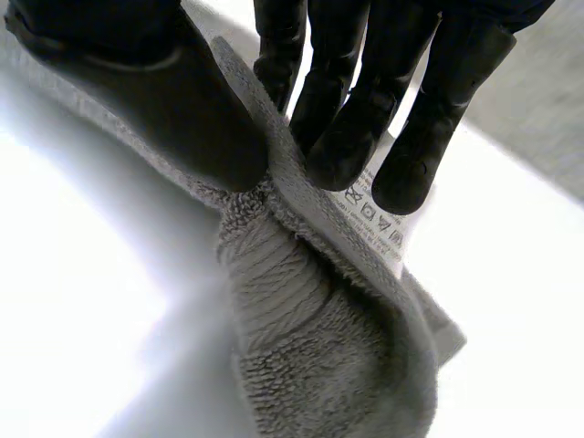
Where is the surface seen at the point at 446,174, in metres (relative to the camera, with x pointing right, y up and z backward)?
(0.227, 0.060, -0.516)

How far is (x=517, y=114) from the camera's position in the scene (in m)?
0.568

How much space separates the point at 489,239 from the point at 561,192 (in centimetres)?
25.2

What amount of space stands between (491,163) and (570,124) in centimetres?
12.1

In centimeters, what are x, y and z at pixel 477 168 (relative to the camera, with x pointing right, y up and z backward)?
(31.0, 7.8, -58.7)

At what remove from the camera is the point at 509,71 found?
0.551 meters

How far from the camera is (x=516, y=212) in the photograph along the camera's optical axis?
518 millimetres

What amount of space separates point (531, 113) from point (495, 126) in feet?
0.172

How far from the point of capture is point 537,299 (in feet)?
1.285

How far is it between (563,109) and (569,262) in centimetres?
23.3

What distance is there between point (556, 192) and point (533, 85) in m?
0.178

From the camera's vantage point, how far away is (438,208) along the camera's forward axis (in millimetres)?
440

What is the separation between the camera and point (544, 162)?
0.575 m

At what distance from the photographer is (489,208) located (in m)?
0.494

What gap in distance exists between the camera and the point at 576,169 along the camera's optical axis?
0.554 meters

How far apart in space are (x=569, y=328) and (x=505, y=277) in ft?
0.267

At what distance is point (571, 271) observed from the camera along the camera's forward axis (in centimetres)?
45.9

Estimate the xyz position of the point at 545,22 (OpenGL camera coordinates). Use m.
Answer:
(0.363, 0.275, -0.505)
